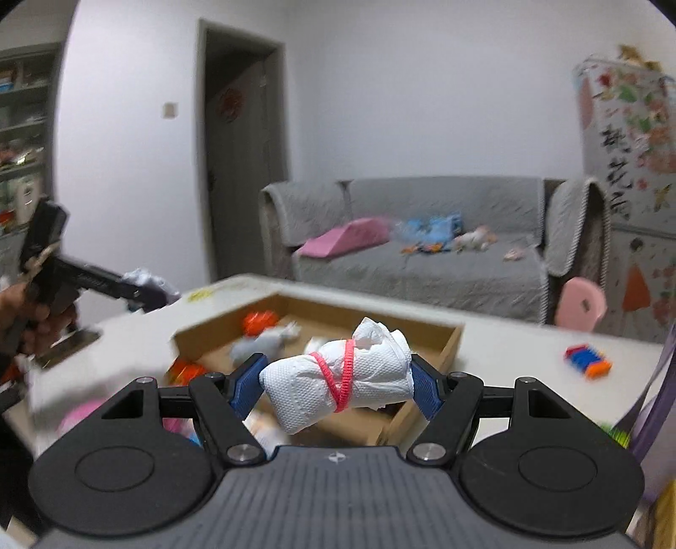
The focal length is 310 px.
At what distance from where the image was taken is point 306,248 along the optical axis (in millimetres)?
1509

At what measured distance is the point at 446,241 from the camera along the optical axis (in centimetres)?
142.0

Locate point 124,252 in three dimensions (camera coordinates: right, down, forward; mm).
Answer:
(-1070, -182, 1325)

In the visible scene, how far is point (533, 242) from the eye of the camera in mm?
1269

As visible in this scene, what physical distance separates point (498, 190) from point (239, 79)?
6.942 feet

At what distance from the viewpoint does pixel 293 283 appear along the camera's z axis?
162.7 centimetres

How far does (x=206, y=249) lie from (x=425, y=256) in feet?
4.037

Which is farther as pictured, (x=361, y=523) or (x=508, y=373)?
(x=508, y=373)

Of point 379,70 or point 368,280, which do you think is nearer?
point 368,280

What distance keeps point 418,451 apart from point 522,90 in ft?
6.237

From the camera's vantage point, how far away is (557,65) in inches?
41.62

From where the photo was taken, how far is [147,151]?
1.313 meters

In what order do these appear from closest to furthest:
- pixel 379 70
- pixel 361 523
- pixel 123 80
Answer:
pixel 361 523
pixel 123 80
pixel 379 70

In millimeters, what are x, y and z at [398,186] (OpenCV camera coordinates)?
(352, -586, 1722)

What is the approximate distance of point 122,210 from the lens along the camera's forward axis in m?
1.277

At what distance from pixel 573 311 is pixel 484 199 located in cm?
95.3

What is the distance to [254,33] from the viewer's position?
1.661 metres

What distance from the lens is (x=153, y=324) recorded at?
560mm

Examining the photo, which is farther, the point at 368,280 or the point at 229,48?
the point at 229,48

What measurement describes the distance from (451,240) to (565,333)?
1.125 metres

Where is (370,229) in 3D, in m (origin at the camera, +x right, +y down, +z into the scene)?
(0.153, -0.269, 1.424)

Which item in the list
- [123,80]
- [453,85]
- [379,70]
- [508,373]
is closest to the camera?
[508,373]

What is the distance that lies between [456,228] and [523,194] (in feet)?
1.310
